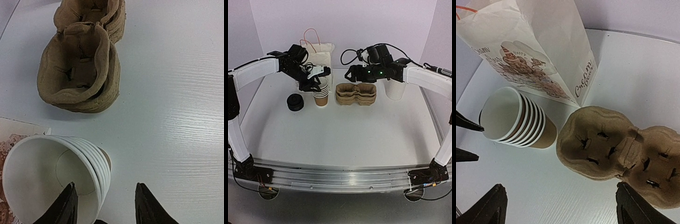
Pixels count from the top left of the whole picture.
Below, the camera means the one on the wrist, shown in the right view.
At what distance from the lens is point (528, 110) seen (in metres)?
0.239

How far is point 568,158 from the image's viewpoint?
0.729 ft

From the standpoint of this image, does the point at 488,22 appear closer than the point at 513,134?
Yes

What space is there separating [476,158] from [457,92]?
0.502 meters

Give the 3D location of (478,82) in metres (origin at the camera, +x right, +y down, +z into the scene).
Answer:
(-0.348, -0.114, 0.550)

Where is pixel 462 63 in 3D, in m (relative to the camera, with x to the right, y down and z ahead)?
(-0.424, -0.199, 0.533)

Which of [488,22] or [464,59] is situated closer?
[488,22]

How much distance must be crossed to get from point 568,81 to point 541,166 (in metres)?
0.193

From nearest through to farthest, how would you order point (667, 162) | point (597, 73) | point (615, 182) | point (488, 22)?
point (488, 22), point (667, 162), point (615, 182), point (597, 73)

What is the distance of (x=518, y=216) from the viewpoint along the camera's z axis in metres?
0.308

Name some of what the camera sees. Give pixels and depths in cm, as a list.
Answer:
- cardboard carriers (625, 154): 19.0 cm
- printed paper bag (537, 52): 21.0 cm

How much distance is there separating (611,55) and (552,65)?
0.220 meters

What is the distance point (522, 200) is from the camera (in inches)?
12.61

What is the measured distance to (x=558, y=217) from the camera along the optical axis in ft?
0.925

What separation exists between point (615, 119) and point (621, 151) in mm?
50

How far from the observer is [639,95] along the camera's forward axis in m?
0.324

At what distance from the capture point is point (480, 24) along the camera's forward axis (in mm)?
182

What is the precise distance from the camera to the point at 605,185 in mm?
280
